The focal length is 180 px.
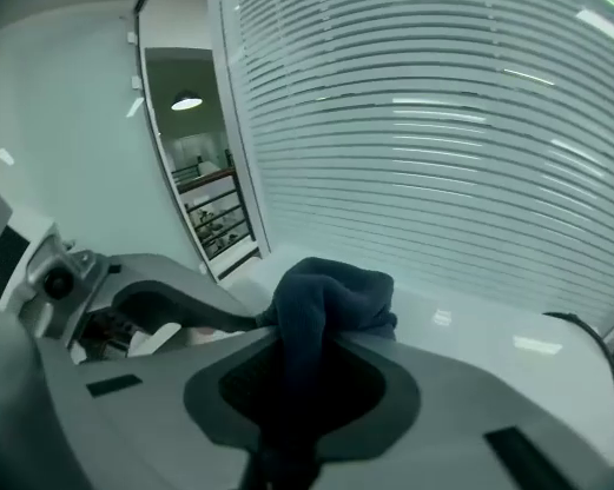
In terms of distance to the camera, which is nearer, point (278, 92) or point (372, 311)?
point (372, 311)

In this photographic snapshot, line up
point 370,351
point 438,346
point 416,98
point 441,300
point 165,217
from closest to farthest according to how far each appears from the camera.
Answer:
point 370,351 → point 416,98 → point 438,346 → point 441,300 → point 165,217

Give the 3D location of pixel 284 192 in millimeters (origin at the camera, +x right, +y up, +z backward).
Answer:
(-59, 138, -455)

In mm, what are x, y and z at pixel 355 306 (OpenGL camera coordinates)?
(29, -37, -101)

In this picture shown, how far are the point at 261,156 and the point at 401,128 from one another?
0.341 m

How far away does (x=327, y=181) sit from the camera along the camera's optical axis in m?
0.371

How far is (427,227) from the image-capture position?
29.6 cm

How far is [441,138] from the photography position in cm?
21.1

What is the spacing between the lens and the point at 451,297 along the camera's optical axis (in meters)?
0.317

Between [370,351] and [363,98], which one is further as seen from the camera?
[363,98]

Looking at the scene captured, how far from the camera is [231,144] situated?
1.430 ft

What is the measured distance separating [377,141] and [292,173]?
0.685 ft

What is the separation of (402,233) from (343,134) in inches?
8.87

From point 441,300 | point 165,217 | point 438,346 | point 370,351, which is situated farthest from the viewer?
point 165,217

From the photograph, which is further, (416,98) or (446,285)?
(446,285)

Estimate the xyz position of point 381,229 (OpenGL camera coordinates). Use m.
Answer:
(0.155, 0.033, -0.355)

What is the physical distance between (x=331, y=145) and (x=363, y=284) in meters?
0.306

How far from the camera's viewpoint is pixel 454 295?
0.314 meters

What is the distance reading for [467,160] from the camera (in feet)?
0.666

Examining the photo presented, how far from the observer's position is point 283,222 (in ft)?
1.695

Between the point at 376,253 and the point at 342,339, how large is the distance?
1.108 feet

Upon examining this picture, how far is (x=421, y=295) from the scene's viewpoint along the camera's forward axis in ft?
1.187

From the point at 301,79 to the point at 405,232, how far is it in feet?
1.214
